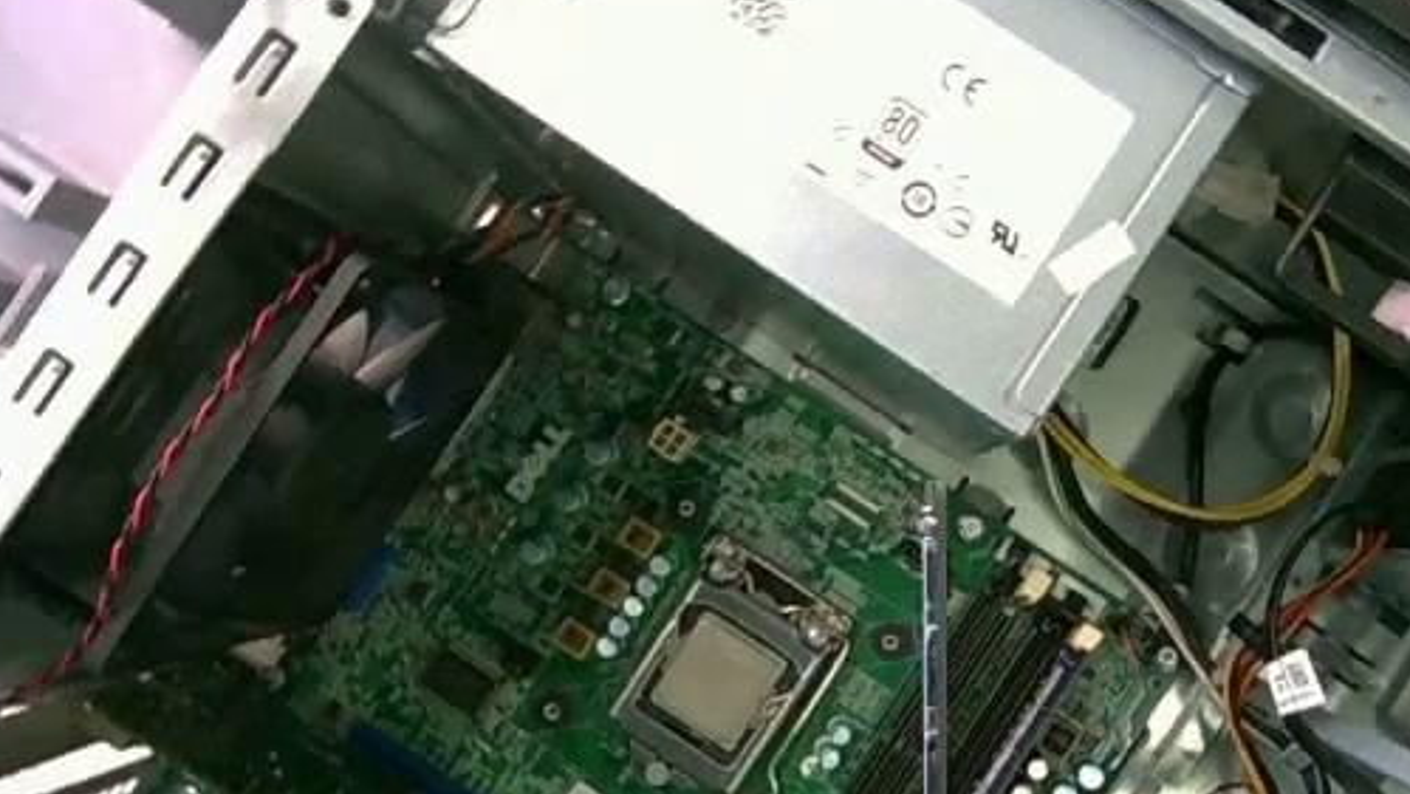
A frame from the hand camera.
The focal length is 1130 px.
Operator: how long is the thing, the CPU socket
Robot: 0.066 metres
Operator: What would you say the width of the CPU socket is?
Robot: 0.047 metres
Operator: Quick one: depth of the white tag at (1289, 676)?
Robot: 0.267 metres
